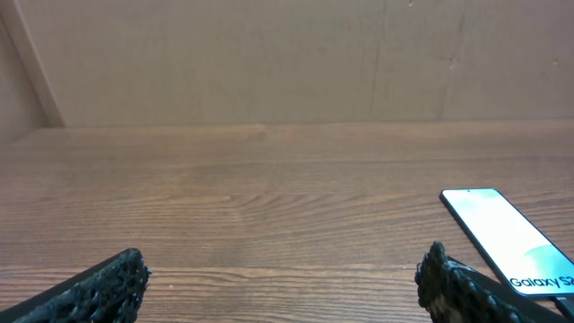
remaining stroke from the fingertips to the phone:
137 mm
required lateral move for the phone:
right
